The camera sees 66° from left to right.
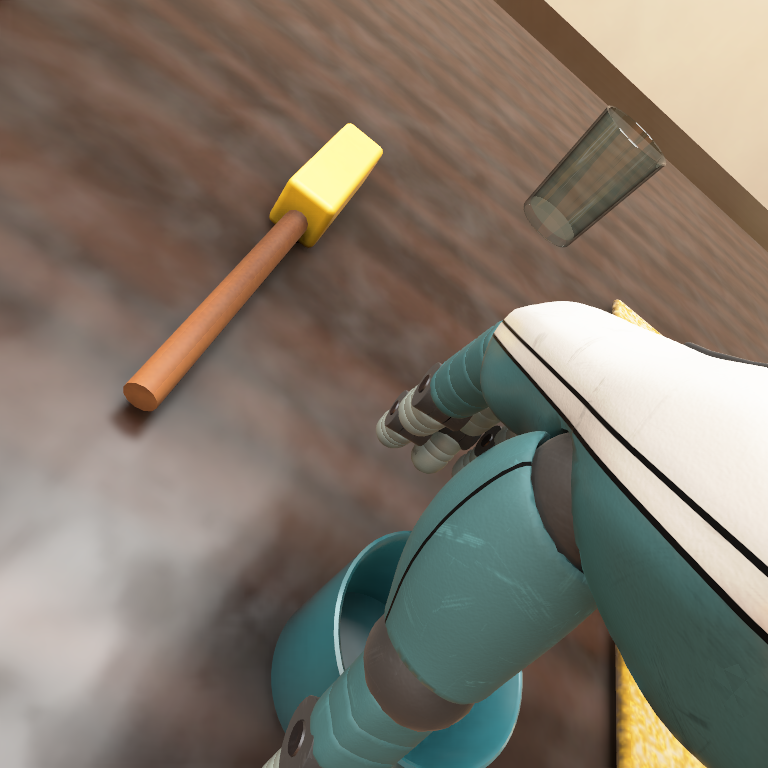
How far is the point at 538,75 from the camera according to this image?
0.846 meters

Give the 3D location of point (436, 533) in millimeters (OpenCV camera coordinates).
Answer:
(8, 24, 95)

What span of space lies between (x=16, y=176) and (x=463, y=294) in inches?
10.36

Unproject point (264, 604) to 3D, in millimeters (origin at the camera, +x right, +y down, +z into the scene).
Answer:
(-43, 80, 214)

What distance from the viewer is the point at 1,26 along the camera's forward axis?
0.982 feet

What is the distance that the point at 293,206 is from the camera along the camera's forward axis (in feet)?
1.054

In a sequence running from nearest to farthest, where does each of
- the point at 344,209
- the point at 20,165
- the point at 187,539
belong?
the point at 187,539 → the point at 20,165 → the point at 344,209

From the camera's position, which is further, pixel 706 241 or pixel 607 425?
pixel 706 241

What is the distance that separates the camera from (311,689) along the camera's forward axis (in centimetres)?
17.2

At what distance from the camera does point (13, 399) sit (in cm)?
20.4

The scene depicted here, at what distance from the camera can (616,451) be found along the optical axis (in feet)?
0.244

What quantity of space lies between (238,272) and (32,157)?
0.104m

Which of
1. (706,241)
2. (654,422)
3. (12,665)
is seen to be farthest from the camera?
(706,241)

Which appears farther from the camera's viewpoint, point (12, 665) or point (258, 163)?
point (258, 163)

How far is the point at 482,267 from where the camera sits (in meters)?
0.443

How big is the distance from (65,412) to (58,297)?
2.06 inches

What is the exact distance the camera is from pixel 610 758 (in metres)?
0.263

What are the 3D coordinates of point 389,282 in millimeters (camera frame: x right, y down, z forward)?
(3, -63, 366)

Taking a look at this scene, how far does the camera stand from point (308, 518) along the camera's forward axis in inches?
9.59

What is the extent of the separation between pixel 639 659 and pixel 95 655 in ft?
0.548

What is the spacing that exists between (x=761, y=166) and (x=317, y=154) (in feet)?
3.571

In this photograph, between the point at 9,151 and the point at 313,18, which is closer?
the point at 9,151

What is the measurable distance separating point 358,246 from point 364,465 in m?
0.155
